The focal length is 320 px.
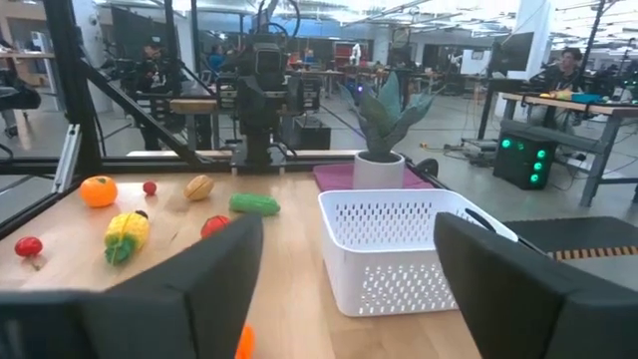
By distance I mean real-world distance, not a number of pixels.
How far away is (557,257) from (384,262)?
2298 millimetres

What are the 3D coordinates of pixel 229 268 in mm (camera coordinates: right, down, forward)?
(-22, 22, 79)

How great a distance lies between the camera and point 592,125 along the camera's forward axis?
3.200 meters

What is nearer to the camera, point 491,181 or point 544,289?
point 544,289

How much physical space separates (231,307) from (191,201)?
0.548m

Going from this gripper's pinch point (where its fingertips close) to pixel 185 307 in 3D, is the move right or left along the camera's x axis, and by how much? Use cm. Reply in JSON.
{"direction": "left", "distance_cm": 3.4}

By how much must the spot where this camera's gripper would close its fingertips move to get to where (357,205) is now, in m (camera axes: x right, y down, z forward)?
(0.044, 0.020, 0.339)

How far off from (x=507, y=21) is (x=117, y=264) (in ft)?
16.599

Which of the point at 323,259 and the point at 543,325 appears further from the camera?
the point at 323,259

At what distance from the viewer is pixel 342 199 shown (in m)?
0.442

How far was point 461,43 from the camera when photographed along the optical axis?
4.296m

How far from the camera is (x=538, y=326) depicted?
6.5 cm

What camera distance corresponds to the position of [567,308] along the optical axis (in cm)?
5.8

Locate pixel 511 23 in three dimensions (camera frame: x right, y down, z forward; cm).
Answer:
(250.7, -199.0, 413.8)

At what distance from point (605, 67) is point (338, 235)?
414.5 cm

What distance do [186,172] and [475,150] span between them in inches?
155.26

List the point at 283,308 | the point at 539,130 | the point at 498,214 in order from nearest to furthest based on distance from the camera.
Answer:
the point at 283,308
the point at 498,214
the point at 539,130

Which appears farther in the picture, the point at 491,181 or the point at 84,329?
the point at 491,181

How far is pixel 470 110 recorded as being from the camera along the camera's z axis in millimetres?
4704

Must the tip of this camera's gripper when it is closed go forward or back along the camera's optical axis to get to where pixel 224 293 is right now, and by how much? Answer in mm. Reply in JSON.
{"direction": "back", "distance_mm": 32}

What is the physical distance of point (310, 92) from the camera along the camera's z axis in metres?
0.606

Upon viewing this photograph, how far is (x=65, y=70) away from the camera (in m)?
0.626

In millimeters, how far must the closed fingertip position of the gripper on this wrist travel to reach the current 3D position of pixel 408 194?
364

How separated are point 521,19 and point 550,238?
9.757 ft

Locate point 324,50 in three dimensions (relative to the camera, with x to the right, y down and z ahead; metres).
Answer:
(0.092, -1.724, 4.378)

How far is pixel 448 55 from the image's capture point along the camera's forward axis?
430.9cm

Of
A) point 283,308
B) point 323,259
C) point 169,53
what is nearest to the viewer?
point 283,308
